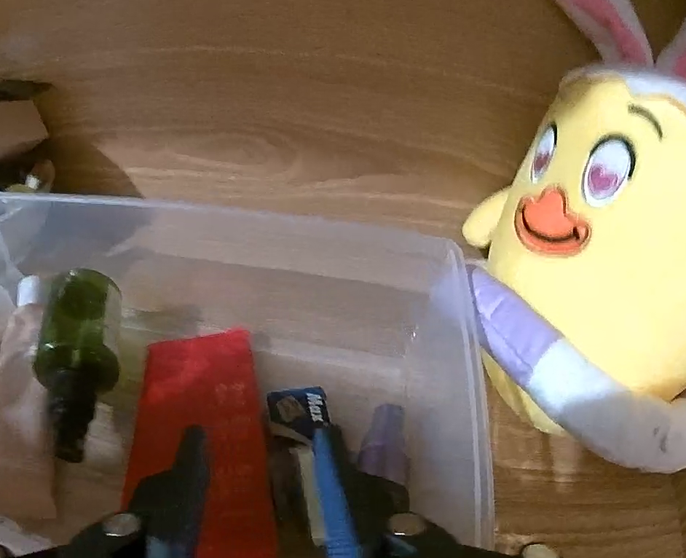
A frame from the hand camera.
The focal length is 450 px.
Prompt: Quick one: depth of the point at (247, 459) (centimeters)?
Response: approx. 15.7 centimeters

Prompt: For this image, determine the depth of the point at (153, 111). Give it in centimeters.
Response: approx. 26.0 centimeters

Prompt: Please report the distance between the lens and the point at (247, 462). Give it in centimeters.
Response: approx. 15.5 centimeters

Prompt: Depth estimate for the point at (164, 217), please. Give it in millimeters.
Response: approx. 194 millimeters

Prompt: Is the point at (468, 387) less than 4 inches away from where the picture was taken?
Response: no

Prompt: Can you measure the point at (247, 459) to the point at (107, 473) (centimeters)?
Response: approx. 6.8 centimeters

